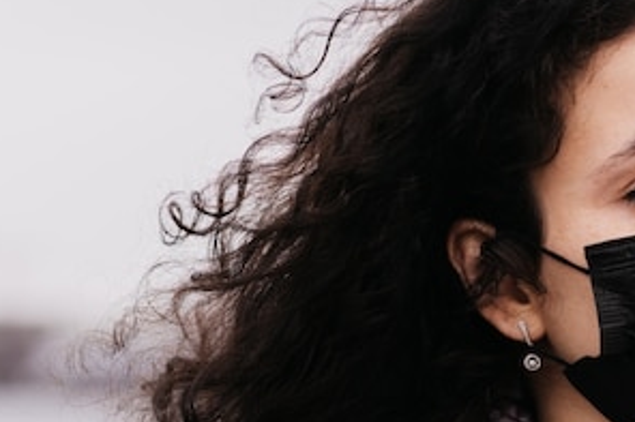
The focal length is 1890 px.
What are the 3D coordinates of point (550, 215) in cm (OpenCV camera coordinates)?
(27, 0, 220)

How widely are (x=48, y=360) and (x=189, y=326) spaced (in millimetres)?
813

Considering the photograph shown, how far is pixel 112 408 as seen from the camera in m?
2.64

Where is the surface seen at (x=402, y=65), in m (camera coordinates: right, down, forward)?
(0.10, -0.17, 2.27)

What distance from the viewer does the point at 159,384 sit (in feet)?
8.02

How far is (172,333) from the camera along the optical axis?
2493 mm

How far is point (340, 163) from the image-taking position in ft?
7.47

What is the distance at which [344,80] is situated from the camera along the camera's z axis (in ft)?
7.69

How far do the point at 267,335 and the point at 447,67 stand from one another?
1.28ft

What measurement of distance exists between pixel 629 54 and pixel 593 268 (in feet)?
0.82

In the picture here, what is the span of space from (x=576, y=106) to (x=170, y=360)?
0.65 m

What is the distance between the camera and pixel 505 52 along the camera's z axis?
221 cm

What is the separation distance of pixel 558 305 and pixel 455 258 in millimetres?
150

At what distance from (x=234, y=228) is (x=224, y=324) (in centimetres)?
12

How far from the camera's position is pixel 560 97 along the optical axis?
2174 mm

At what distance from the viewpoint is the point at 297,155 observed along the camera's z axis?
2379 mm

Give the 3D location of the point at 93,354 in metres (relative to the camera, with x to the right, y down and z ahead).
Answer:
(-0.32, 0.20, 2.68)

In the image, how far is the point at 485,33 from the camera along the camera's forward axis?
223 centimetres
